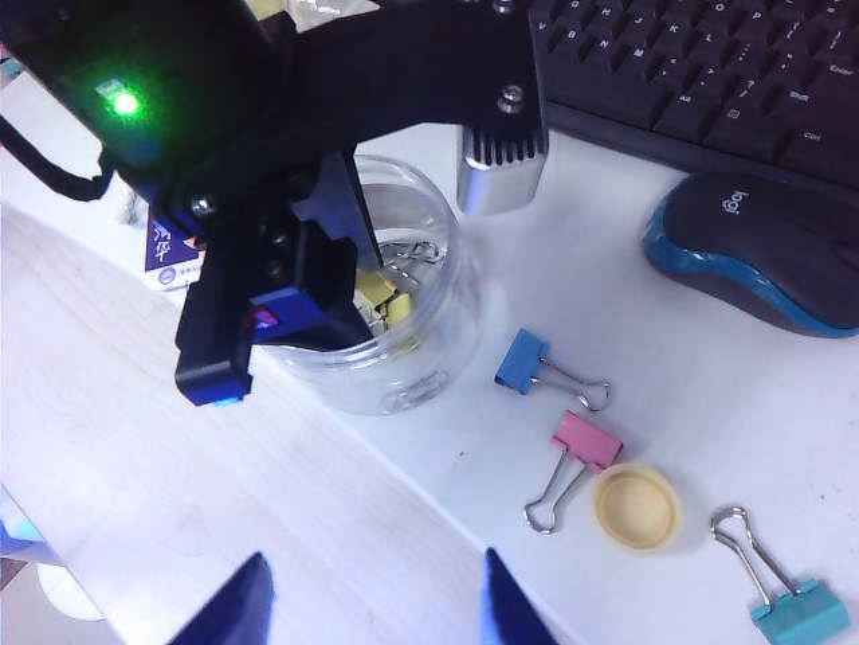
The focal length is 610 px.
Input: How far away is the blue binder clip at (526, 356) from the hand's fingertips?
A) 0.893 m
B) 0.184 m
C) 0.312 m
D) 0.527 m
Output: B)
Input: Give the lateral move that would center the gripper on the pink binder clip at (597, 449).
A) right 0.071 m
B) left 0.071 m
Output: A)
Input: how far r the fingers from the round yellowish cap
A) 0.340 m
B) 0.085 m
C) 0.170 m
D) 0.679 m
Output: C)
Input: Robot self-check: advance 0.2 m in gripper direction; still short of the pink binder clip at (597, 449)?
A) Yes
B) No
Output: B)
